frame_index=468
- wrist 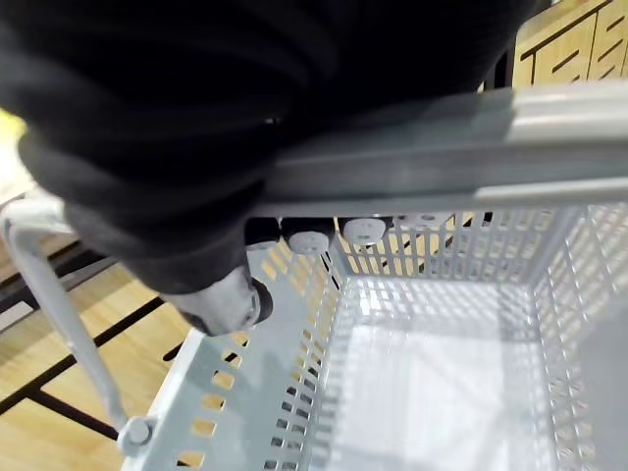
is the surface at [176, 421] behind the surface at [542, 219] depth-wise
No.
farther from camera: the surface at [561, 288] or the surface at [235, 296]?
The surface at [561, 288].
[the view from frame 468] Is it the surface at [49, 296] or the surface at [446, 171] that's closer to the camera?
The surface at [446, 171].
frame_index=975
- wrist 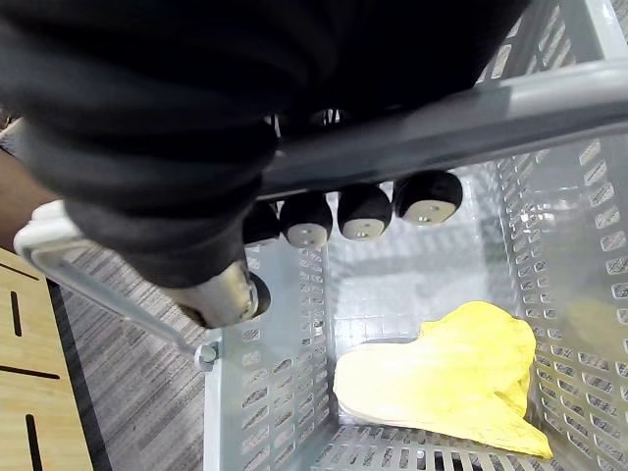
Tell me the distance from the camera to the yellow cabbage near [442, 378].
10.4 inches.
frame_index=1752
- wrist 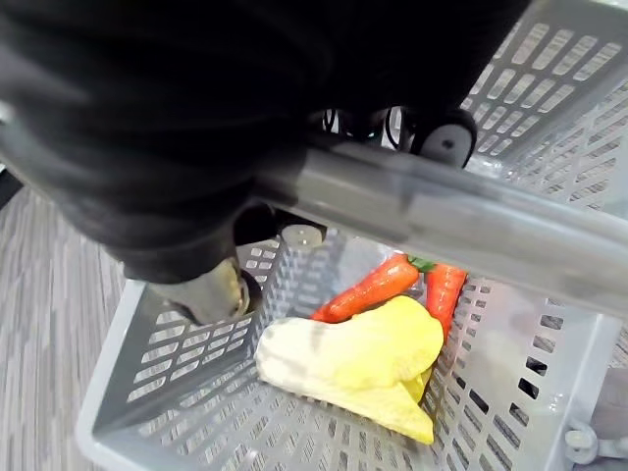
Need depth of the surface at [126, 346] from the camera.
7.5 inches.
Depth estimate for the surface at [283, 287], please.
14.2 inches.
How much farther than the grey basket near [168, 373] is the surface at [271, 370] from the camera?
2.7 inches.
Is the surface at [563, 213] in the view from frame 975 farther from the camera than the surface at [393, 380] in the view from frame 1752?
No.
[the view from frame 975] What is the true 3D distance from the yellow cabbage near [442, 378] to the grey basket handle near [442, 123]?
10.1 inches.
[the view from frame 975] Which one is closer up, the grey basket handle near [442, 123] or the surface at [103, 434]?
The grey basket handle near [442, 123].
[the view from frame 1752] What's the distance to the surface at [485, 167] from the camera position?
12.7 inches.
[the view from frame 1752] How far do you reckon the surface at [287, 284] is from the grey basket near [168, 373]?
6.4 inches.
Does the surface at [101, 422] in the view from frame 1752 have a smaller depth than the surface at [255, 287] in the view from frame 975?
No.
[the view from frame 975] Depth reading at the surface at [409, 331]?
12.4 inches.
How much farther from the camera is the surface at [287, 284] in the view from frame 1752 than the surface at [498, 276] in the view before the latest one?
2.6 inches.
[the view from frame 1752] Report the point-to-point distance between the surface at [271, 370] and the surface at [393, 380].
4.8 inches.
